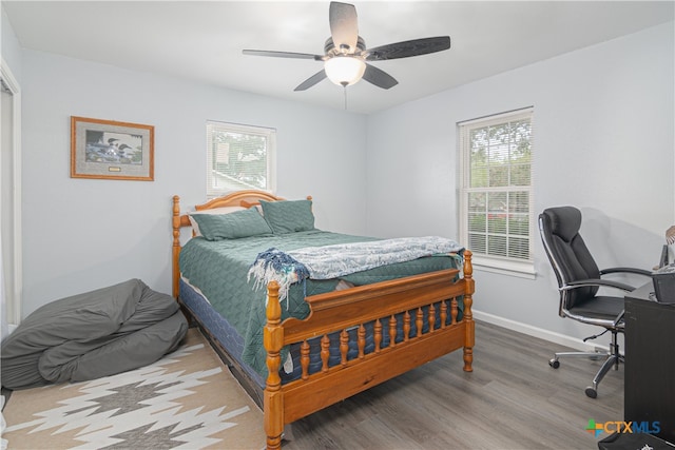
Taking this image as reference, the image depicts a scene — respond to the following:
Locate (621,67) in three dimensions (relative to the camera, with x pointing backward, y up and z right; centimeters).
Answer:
(-268, 120, 217)

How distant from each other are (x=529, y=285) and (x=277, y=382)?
269cm

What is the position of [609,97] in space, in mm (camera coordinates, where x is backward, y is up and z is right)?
(-2746, 996, 2120)

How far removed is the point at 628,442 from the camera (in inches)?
62.4

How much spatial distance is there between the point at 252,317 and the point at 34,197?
259 centimetres

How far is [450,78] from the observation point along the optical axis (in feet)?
11.8

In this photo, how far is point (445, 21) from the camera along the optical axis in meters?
2.47

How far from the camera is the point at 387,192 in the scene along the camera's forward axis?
4.83m

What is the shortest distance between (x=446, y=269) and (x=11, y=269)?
136 inches

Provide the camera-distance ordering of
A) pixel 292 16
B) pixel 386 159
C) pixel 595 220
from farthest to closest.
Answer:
pixel 386 159 > pixel 595 220 > pixel 292 16

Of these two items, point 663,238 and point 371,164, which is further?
point 371,164

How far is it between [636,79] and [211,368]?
12.5ft

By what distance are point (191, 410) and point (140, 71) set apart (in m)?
3.14

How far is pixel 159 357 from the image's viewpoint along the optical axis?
2734 millimetres

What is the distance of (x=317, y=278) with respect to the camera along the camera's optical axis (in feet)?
5.89

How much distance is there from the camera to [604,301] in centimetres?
252

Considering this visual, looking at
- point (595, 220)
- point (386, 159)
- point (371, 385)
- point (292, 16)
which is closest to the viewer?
point (371, 385)

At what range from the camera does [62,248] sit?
3.13 m

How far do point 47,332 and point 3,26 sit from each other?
84.2 inches

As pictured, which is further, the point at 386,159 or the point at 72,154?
the point at 386,159

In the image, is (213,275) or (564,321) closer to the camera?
(213,275)

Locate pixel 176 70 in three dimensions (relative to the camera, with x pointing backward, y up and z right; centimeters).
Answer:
(-341, 150, -156)

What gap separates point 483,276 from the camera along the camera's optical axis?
12.2 feet
